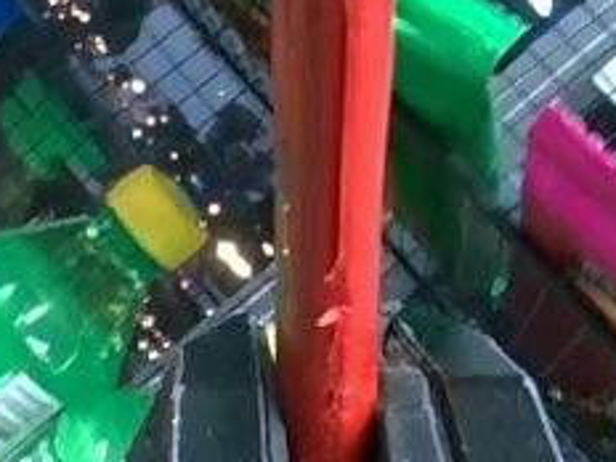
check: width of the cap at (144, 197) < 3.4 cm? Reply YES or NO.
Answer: YES
